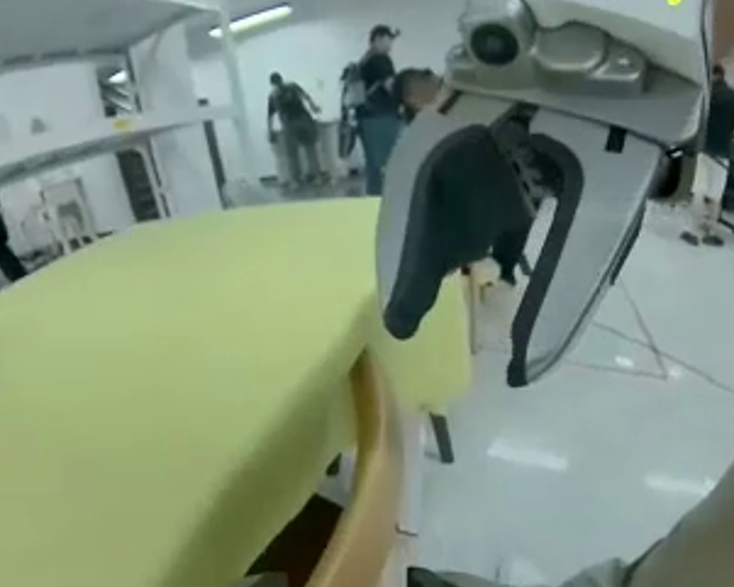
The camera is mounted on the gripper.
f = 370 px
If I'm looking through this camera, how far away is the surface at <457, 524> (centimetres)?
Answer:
About 83.1 centimetres from the camera.
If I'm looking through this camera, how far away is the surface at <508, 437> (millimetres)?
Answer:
About 1101 millimetres from the camera.
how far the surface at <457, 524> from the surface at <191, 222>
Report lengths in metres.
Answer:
It comes to 0.929 metres.
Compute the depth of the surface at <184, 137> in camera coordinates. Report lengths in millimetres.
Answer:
The surface at <184, 137> sits about 1677 millimetres away.
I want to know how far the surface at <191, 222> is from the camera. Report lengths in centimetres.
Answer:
Looks like 58.4 centimetres.
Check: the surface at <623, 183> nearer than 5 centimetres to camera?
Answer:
No.
